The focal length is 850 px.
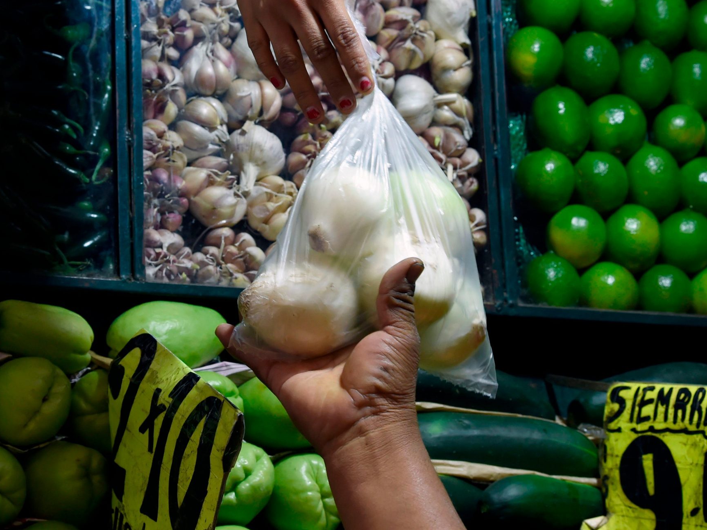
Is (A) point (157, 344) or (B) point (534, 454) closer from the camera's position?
(A) point (157, 344)

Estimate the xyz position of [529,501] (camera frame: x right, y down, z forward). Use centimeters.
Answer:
(39, 53, 189)

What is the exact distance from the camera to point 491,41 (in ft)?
8.03

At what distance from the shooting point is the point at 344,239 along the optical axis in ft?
3.86

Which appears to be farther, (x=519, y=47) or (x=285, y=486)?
(x=519, y=47)

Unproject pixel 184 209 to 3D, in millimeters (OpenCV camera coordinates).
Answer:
(-420, -138, 2124)

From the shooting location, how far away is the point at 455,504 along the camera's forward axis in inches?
73.6

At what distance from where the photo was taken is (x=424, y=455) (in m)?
1.09

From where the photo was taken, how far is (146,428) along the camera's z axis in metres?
1.36

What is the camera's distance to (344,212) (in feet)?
3.87

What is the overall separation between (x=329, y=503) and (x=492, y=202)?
102 centimetres

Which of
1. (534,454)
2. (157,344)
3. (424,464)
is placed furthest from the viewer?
(534,454)

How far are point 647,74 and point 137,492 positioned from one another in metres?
2.00

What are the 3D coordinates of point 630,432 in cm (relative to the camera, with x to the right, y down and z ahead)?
(67, 40, 205)

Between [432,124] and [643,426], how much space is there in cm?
97

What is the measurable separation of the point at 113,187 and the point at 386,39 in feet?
2.78

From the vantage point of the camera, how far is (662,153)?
8.44ft

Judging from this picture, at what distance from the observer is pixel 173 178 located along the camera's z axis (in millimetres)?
2122

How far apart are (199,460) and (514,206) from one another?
5.16 feet

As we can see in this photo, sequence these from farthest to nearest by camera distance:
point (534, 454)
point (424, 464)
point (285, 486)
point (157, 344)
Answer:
point (534, 454), point (285, 486), point (157, 344), point (424, 464)

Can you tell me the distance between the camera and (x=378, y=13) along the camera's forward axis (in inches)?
91.6

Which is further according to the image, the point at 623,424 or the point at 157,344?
the point at 623,424

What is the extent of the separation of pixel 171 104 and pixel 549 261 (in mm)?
1114
